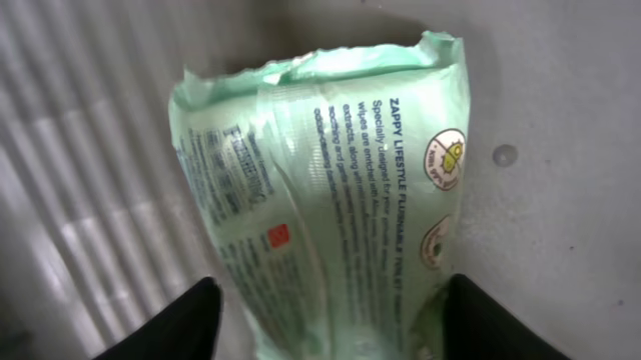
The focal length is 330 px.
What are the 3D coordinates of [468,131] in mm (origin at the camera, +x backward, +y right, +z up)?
(-96, 43, 15)

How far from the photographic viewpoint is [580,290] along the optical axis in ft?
0.336

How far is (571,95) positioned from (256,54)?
9.1cm

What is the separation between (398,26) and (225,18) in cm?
5.1

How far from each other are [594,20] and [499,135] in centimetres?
3.7

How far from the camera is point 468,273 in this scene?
0.106 meters

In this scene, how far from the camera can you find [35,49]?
0.348 ft

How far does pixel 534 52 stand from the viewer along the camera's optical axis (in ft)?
0.290

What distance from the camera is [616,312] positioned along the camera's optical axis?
0.103m

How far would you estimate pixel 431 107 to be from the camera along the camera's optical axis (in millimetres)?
70

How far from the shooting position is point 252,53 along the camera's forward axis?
0.321 feet

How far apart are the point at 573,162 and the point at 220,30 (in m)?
0.111

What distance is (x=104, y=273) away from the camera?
124 millimetres

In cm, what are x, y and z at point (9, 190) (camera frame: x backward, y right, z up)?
(-11.6, -11.3, -0.3)

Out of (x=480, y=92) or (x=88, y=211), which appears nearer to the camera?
(x=480, y=92)

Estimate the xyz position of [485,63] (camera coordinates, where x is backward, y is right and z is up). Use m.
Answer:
(-0.091, 0.046, 0.033)

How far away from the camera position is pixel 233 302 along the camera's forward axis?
0.121m

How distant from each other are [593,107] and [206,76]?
0.371ft

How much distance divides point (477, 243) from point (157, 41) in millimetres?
119

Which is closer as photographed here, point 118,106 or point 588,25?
point 588,25

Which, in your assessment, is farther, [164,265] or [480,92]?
[164,265]
